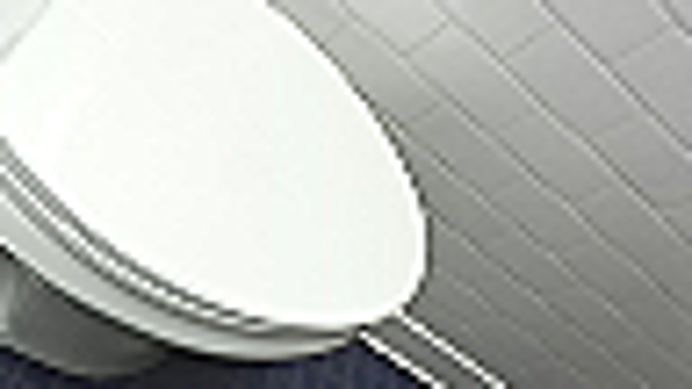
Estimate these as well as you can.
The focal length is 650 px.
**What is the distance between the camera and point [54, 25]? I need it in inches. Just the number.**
20.4

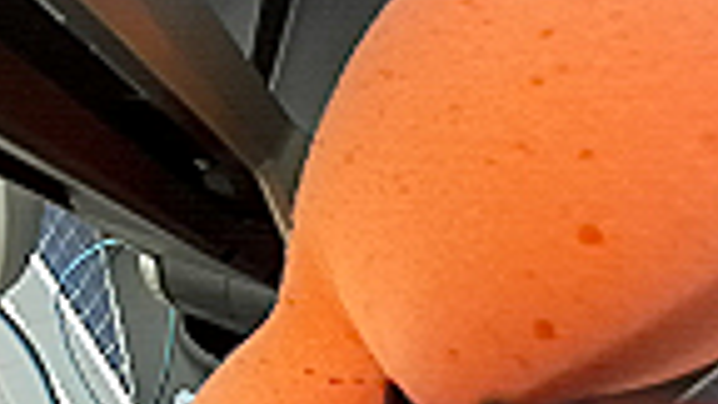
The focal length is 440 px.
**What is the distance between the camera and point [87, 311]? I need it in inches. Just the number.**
38.9

